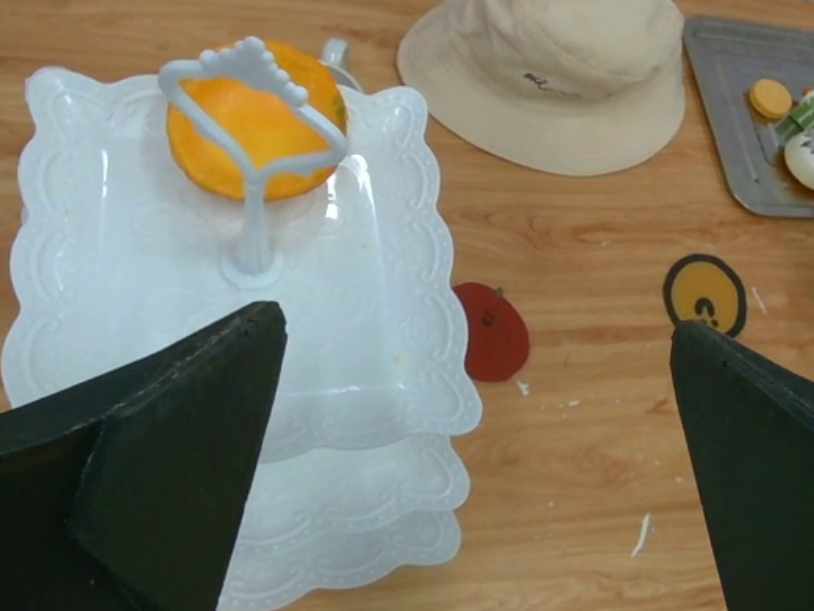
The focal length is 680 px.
what depth is the white wavy-edged tiered stand at (x=124, y=275) at Looks like 22.4 cm.
What's the lateral misalignment of the white wavy-edged tiered stand at (x=124, y=275) relative to the jaws? From here, 11.9 cm to the left.
